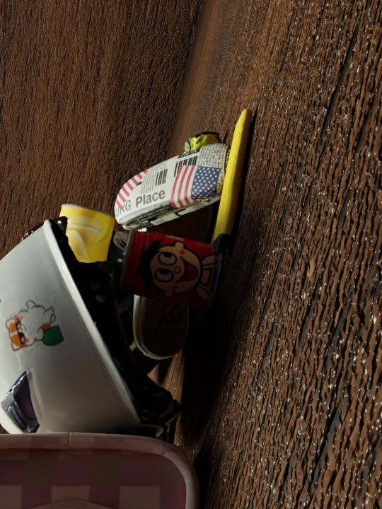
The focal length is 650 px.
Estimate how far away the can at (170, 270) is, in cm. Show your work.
Opposite edges: (123, 259), (218, 280)
Actual size across the line of sight: about 9.6 cm
Size in the image = sqrt((218 - 123)^2 + (280 - 259)^2) = 97 px
Depth = focal length * actual size / size in the image = 650 * 9.6 / 97 = 64.3 cm
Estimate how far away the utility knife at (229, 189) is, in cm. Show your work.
Opposite edges: (246, 108), (219, 251)
Actual size across the line of sight: about 13.9 cm
Size in the image = sqrt((246 - 219)^2 + (251 - 108)^2) = 146 px
Depth = focal length * actual size / size in the image = 650 * 13.9 / 146 = 61.9 cm
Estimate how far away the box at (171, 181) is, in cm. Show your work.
Opposite edges: (114, 211), (225, 167)
Actual size across the line of sight: about 12.9 cm
Size in the image = sqrt((225 - 114)^2 + (211 - 167)^2) = 119 px
Depth = focal length * actual size / size in the image = 650 * 12.9 / 119 = 70.5 cm
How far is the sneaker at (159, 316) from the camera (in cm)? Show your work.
Opposite edges: (184, 215), (152, 359)
Actual size across the line of sight: about 18.2 cm
Size in the image = sqrt((184 - 152)^2 + (359 - 215)^2) = 148 px
Depth = focal length * actual size / size in the image = 650 * 18.2 / 148 = 79.9 cm
